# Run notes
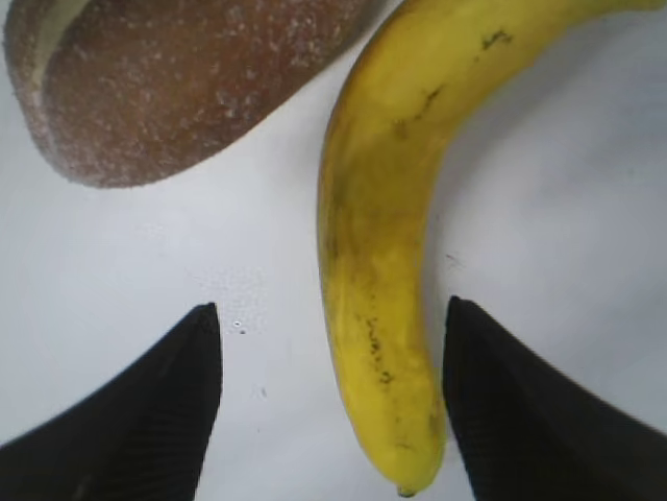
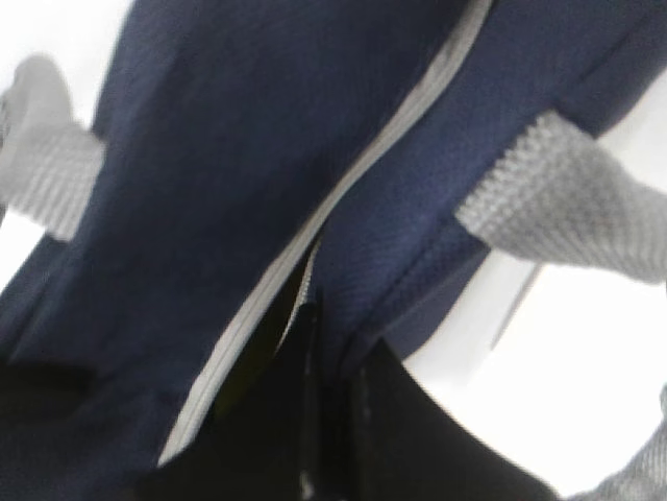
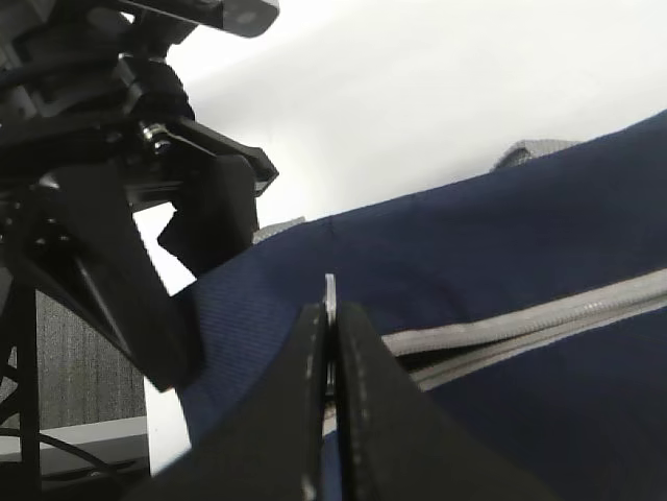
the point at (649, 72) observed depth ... 412 mm
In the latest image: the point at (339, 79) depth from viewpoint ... 514 mm
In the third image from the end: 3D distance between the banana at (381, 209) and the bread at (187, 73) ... 64 mm
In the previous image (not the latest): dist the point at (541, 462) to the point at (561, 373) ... 57 mm
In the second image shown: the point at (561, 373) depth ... 307 mm
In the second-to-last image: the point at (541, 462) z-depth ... 312 mm
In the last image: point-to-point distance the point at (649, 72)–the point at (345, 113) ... 255 mm
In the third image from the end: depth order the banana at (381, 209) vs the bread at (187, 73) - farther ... The banana
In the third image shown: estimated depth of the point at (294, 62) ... 546 mm
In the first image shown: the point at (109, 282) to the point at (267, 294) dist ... 66 mm
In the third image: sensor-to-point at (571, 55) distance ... 442 mm
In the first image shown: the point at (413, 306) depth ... 162 mm
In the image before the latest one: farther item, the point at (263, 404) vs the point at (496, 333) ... The point at (496, 333)
